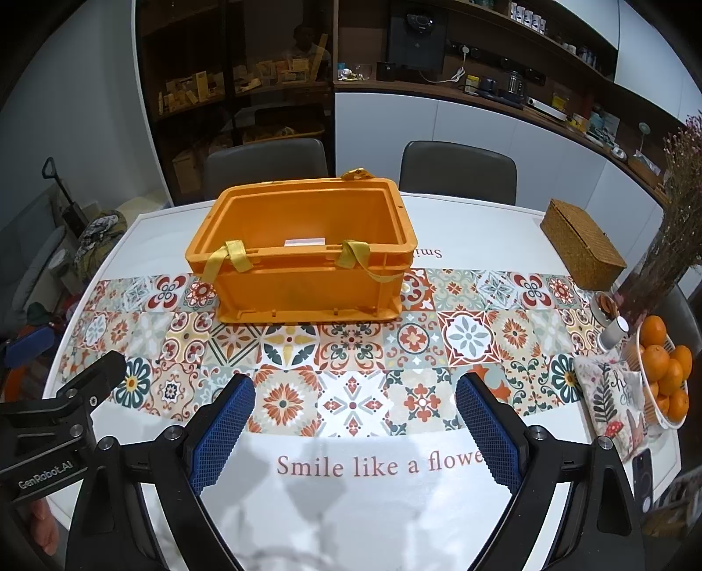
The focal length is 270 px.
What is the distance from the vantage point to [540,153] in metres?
0.927

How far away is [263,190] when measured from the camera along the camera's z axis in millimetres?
410

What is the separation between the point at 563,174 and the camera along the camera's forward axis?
100.5 cm

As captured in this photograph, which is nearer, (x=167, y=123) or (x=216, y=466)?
(x=216, y=466)

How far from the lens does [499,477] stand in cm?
6.9

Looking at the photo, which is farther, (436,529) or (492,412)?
(436,529)

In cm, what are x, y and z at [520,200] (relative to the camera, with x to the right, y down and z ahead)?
(85.9, -52.7, 114.3)

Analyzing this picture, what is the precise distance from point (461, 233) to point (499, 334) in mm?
271

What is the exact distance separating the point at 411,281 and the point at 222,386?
0.351m

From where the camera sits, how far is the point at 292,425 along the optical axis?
31.2 centimetres

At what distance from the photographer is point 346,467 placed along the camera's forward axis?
28.1 cm

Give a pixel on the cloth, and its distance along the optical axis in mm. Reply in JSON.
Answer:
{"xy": [351, 505], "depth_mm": 251}

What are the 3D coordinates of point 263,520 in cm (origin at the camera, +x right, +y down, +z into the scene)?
(-10.9, 25.9, 23.0)

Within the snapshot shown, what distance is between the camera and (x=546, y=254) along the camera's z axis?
0.547 meters

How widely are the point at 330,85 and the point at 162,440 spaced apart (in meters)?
1.143

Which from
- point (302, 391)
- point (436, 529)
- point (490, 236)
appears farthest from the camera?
point (490, 236)

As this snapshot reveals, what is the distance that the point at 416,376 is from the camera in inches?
14.13

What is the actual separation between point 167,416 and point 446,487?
0.392 meters
